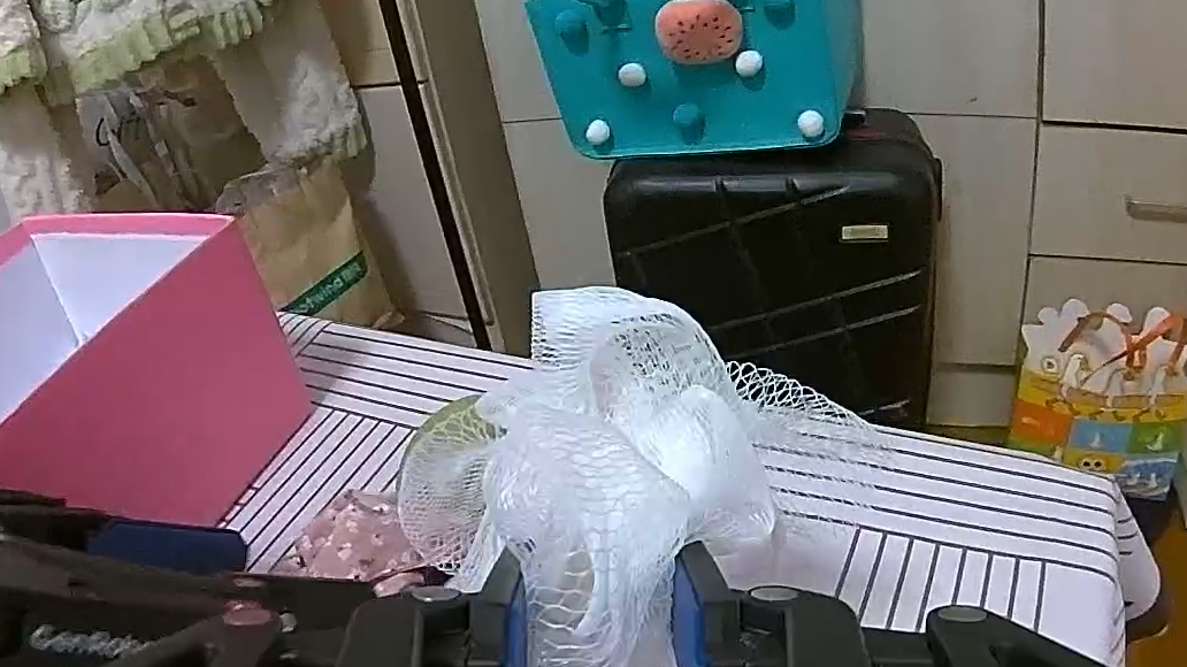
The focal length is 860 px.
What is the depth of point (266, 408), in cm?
36.7
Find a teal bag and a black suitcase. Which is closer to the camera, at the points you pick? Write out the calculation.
Teal bag: pixel (728, 45), depth: about 74.8 cm
Black suitcase: pixel (798, 258), depth: about 84.1 cm
Compare the depths: 74.8 < 84.1
Closer to the camera: teal bag
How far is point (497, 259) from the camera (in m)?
1.413
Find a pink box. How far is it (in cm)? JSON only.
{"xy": [102, 361], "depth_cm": 28.0}
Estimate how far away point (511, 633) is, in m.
0.115
